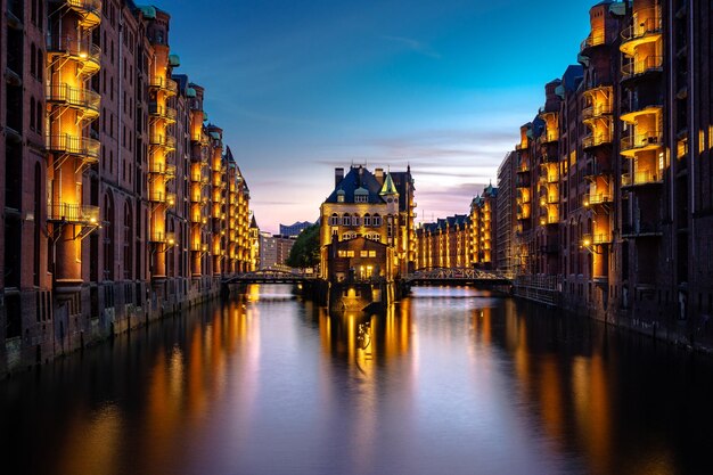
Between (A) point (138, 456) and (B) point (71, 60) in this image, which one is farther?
(B) point (71, 60)

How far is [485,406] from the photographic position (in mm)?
36969

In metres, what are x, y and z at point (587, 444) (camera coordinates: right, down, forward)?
(8.46, 7.61, 28.67)

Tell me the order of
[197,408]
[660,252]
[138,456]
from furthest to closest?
[660,252]
[197,408]
[138,456]

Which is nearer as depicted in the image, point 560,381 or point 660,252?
point 560,381

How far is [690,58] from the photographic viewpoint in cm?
5262

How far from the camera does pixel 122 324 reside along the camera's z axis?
67750 millimetres

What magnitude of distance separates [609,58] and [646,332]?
2856 cm

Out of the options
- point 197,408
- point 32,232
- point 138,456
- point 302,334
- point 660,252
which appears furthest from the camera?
point 302,334

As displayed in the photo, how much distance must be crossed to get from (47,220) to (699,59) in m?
42.6

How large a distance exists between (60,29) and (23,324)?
18.5 meters

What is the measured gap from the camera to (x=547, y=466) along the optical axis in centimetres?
2591

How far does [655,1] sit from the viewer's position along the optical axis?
197 ft

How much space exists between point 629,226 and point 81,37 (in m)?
43.5

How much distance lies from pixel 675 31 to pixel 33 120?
1716 inches

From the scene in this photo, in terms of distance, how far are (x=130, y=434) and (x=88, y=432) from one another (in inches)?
67.9

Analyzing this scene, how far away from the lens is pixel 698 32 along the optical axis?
51.3 metres

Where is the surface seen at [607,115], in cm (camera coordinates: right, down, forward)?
(2401, -1165, 7469)

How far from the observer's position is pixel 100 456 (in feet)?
88.0

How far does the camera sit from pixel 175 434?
99.5 ft

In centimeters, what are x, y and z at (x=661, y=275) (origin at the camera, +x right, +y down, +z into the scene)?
(2300, 284, 5897)

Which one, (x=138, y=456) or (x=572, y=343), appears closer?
(x=138, y=456)

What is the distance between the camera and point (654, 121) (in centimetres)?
6116
